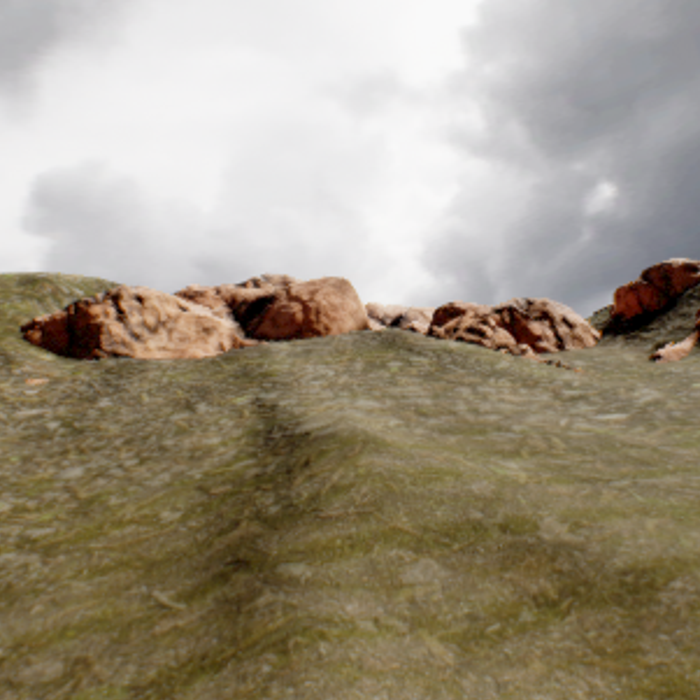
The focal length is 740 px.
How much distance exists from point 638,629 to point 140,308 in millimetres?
49565

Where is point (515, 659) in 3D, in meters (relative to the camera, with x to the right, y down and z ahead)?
(2.78, 4.97, 12.99)

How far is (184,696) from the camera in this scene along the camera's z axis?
13.1 meters

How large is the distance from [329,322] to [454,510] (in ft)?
122

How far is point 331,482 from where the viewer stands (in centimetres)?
2124

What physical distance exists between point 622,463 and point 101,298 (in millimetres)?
46794

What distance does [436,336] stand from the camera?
160ft

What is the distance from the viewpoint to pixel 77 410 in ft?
129

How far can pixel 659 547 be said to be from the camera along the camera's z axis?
51.2 feet

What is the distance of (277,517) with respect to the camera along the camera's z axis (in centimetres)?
2023

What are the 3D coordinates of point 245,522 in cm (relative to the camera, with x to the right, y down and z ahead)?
(-257, 424, 2034)

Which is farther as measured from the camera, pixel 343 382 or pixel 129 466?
pixel 343 382

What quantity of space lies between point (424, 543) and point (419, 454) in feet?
18.9

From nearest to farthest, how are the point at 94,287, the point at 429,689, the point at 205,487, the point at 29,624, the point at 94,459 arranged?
the point at 429,689
the point at 29,624
the point at 205,487
the point at 94,459
the point at 94,287

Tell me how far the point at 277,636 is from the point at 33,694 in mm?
4383

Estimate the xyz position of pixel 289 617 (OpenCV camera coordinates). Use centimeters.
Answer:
(-99, 464, 1436)

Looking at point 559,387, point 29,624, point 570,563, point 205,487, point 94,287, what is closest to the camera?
point 570,563

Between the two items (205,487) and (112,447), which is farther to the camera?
(112,447)

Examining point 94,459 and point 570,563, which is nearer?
point 570,563

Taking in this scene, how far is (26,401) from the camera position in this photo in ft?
139

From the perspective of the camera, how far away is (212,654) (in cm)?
1414

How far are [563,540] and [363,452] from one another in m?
7.30

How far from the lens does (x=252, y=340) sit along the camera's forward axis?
180ft
